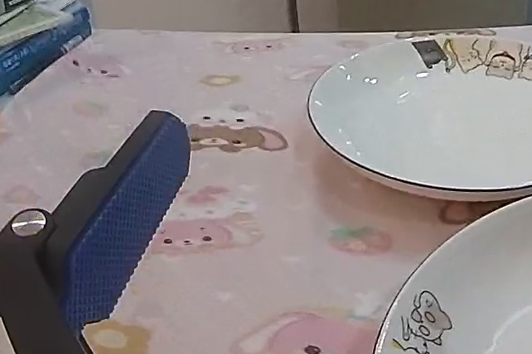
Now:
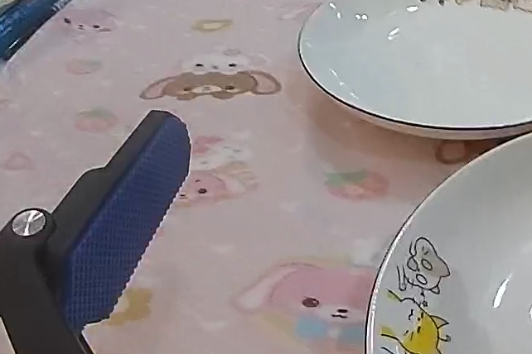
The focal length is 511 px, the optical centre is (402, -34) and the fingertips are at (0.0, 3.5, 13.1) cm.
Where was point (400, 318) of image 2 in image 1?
out of view
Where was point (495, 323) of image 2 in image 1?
out of view
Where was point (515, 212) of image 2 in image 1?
[516, 271]
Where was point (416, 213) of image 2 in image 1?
[420, 268]
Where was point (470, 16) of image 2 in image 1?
[476, 83]
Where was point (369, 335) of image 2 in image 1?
out of view
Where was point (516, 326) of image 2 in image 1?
out of view
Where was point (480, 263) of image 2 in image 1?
[481, 318]
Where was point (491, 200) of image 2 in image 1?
[494, 258]
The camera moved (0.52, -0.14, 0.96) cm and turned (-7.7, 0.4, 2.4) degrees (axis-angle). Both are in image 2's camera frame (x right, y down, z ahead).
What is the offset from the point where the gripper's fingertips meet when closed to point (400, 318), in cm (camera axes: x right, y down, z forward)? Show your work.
In image 1: out of view, so can't triangulate
Estimated depth ≈ 14.3 cm
Right of the camera ≈ -0.1 cm
Down from the camera ≈ 12.0 cm
Offset = (right, down, depth) − fingertips = (-0.1, 12.0, 14.3) − (0.0, 3.5, 13.1) = (-0.1, 8.5, 1.2) cm
If I closed now, would that point be between the fingertips? no
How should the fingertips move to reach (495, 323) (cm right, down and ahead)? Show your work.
In image 1: out of view, so can't triangulate
Estimated depth ≈ 15.3 cm
Right of the camera ≈ 3.4 cm
Down from the camera ≈ 13.3 cm
Offset = (right, down, depth) − fingertips = (3.4, 13.3, 15.3) − (0.0, 3.5, 13.1) = (3.4, 9.8, 2.2) cm
If I closed now, would that point be between the fingertips? no
